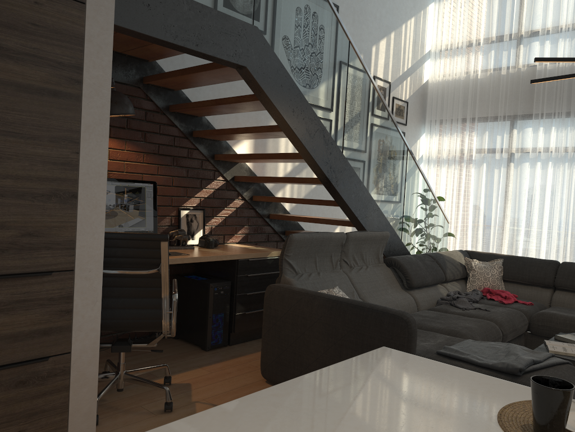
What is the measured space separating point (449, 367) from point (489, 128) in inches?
242

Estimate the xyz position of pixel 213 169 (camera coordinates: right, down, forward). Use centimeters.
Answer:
(-67, -42, 447)

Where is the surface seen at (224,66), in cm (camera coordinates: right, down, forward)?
(-41, -97, 324)

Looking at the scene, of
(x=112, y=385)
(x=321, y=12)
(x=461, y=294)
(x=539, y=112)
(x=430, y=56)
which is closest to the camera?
(x=112, y=385)

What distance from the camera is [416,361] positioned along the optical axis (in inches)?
47.2

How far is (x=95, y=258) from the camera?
88.6 inches

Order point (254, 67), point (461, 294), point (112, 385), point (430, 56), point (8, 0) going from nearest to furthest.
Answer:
point (8, 0) → point (112, 385) → point (254, 67) → point (461, 294) → point (430, 56)

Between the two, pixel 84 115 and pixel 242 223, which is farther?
pixel 242 223

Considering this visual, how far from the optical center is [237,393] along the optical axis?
3068 millimetres

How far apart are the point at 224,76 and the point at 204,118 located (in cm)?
92

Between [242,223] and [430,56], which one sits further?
[430,56]

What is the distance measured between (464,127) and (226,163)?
3990 millimetres

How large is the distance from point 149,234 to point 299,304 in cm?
102

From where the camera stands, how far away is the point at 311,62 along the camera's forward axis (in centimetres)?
360

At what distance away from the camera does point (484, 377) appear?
111 centimetres

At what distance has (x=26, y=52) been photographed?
6.48ft

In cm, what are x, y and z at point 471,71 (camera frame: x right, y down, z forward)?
(252, -198, 680)

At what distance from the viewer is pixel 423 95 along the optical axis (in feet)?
24.0

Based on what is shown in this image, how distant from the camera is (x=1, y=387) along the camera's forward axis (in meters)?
1.99

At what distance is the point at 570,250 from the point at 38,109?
19.8 feet

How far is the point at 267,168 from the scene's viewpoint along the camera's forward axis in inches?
196

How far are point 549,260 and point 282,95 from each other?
3225 millimetres

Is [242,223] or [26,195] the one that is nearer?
[26,195]
